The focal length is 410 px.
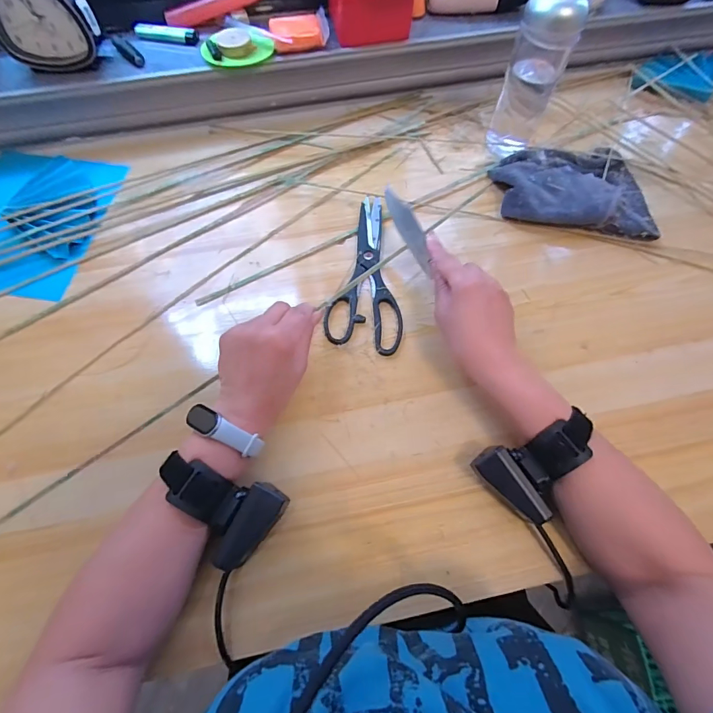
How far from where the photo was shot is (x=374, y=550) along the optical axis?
0.352 m

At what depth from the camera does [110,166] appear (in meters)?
0.526

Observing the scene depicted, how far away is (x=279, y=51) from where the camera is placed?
50.2 cm

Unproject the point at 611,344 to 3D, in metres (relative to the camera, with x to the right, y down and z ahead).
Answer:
(0.274, -0.013, 0.437)

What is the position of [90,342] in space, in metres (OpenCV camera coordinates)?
(-0.285, -0.014, 0.434)

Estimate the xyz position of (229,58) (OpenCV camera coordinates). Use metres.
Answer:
(-0.156, -0.366, 0.497)

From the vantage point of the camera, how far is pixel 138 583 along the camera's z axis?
0.290 meters

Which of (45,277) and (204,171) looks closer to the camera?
(45,277)

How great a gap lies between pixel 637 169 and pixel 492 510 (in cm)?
47.3

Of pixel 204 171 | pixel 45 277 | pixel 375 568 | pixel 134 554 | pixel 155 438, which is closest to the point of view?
pixel 134 554

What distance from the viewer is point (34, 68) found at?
48.7 centimetres

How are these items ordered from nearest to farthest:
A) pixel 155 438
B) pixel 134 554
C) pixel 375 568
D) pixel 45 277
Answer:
pixel 134 554, pixel 375 568, pixel 155 438, pixel 45 277

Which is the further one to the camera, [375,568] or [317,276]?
[317,276]

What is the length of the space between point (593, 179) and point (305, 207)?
0.351 m

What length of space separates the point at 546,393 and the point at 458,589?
0.184m

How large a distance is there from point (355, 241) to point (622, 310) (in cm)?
31.4

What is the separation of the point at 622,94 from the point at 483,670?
69.8 cm

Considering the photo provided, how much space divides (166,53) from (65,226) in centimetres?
24.9

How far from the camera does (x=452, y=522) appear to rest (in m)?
0.363

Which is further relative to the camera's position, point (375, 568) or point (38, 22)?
point (38, 22)

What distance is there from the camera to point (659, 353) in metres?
0.426

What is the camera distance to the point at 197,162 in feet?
1.754

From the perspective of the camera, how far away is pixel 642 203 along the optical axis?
49.7 centimetres
